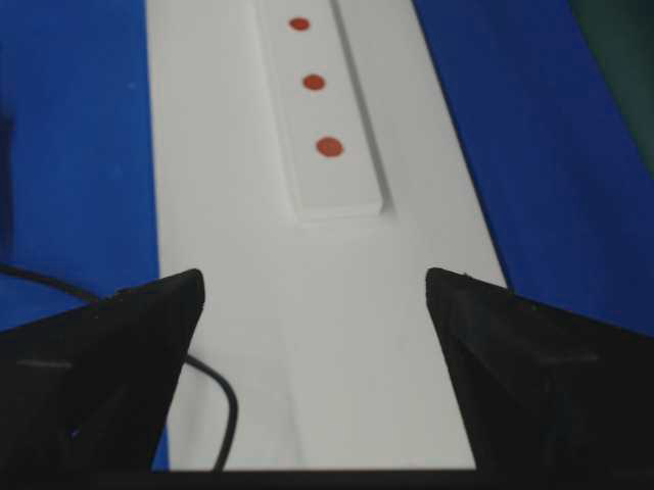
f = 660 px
<question>I'd like the distance from the camera to the spot at pixel (113, 53). (in inches) Leave out the unit.</question>
<answer>20.2</answer>
<question>Which has the larger distance to the camera, the spot at pixel (410, 208) or the spot at pixel (568, 90)?</question>
<answer>spot at pixel (568, 90)</answer>
<question>please estimate depth for the spot at pixel (473, 194)
(in inches) Leave out the unit.</question>
<answer>18.5</answer>
